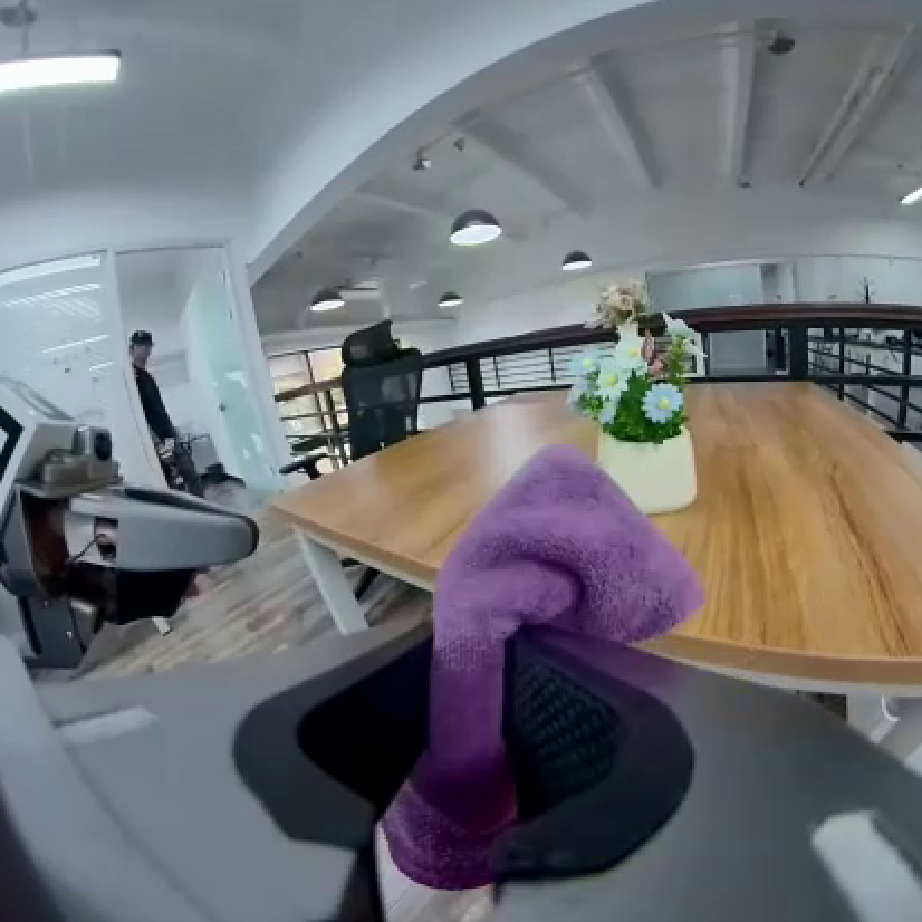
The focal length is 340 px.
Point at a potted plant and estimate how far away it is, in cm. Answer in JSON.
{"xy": [628, 389], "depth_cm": 32.8}
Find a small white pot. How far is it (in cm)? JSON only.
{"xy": [652, 472], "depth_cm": 32.9}
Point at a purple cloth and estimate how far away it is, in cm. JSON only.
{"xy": [559, 552], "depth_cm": 9.7}
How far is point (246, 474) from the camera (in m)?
3.227
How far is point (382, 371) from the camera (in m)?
1.464
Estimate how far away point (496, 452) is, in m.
0.638
